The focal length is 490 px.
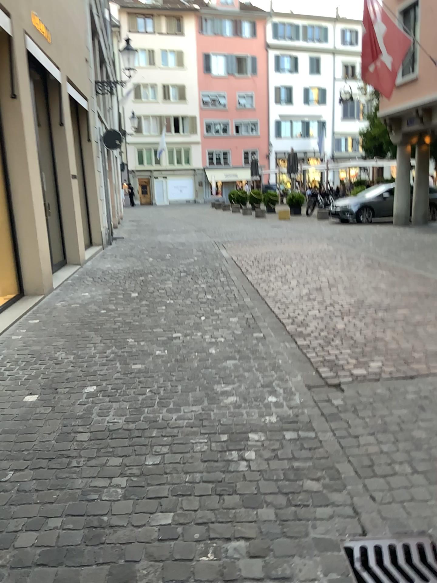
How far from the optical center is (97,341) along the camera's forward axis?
445 cm

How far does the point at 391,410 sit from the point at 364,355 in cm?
105

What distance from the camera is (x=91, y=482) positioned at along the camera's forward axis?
7.46 feet

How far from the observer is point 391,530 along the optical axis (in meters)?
1.95

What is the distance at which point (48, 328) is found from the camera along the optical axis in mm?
4926

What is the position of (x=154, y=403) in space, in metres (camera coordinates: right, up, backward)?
(-0.41, -0.76, -3.15)

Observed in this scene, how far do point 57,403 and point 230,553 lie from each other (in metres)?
1.77

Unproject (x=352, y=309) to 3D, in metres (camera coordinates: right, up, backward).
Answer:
(1.37, -0.25, -4.93)

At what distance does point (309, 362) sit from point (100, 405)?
168 centimetres

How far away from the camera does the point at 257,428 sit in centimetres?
279

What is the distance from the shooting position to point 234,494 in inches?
85.4

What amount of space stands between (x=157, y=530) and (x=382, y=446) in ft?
4.14

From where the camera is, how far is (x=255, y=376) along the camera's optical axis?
11.8ft

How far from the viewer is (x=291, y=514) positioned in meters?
2.04

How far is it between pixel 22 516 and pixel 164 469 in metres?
0.65

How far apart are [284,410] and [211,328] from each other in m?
1.82

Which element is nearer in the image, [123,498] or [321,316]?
[123,498]

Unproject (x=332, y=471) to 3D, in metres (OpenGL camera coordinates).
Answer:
(0.55, -0.90, -2.34)

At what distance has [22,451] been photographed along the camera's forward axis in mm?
2557
